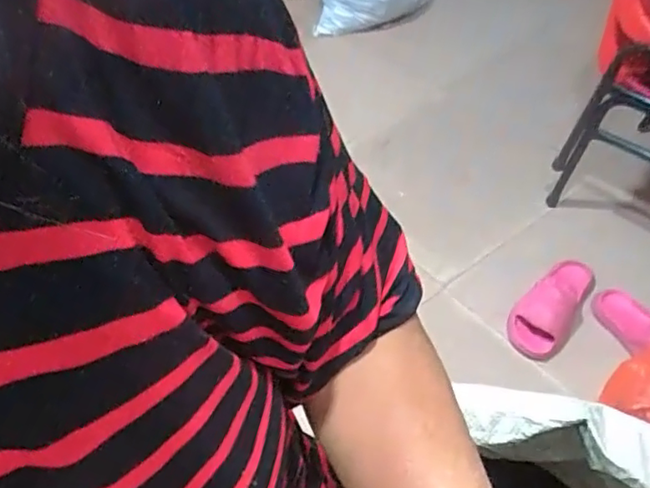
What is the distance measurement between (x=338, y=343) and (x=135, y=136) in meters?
0.169

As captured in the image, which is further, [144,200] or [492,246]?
[492,246]

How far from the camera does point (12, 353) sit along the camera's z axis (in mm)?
160

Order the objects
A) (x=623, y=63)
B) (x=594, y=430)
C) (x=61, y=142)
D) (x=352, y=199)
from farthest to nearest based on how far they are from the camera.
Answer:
1. (x=623, y=63)
2. (x=594, y=430)
3. (x=352, y=199)
4. (x=61, y=142)

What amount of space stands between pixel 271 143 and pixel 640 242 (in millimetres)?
1184

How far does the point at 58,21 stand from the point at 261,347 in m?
0.148

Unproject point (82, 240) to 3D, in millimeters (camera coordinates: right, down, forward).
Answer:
(-66, -1, 162)

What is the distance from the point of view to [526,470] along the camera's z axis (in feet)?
2.434

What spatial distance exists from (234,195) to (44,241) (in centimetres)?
5.6

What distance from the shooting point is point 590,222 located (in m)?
1.244

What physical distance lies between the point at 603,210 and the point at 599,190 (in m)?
0.122

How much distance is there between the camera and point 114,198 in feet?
0.542

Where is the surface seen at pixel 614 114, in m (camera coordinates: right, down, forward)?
(0.715, -0.319, 1.471)

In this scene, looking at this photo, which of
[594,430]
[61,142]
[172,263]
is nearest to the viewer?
[61,142]

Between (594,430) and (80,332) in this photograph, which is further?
(594,430)

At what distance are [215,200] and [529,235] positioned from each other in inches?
47.32

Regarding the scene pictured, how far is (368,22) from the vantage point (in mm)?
1852

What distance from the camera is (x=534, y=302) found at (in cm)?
107.4

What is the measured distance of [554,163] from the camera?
1287 mm

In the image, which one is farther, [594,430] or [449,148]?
[449,148]

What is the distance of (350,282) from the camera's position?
0.275m

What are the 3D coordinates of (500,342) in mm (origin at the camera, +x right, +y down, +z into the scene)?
(307, 172, 1046)

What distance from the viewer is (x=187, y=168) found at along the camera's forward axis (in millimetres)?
178
